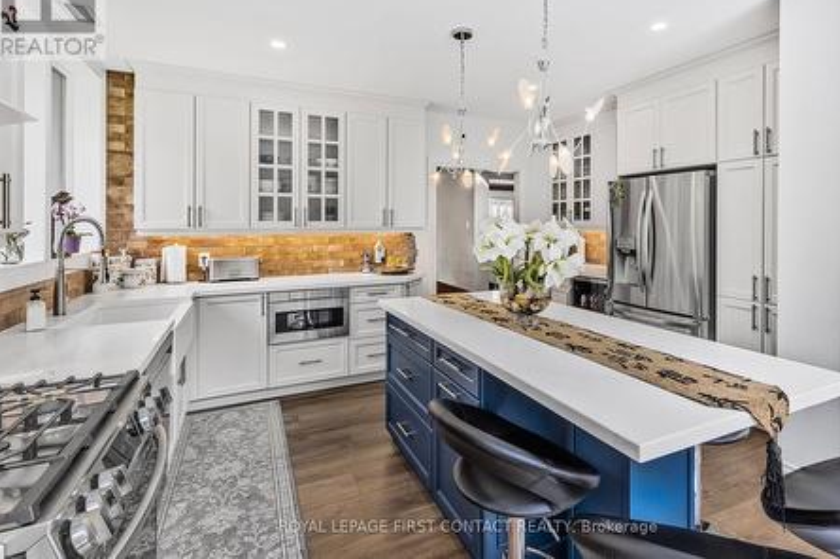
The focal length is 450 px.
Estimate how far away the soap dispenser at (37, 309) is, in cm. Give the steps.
Edges: (36, 288), (36, 331)
Physical size ~ 20.0 cm
Size in the image = 331 - 288 = 43 px
Distance from the camera = focal length * physical size / size in the image = 450 * 20.0 / 43 = 209.3 cm
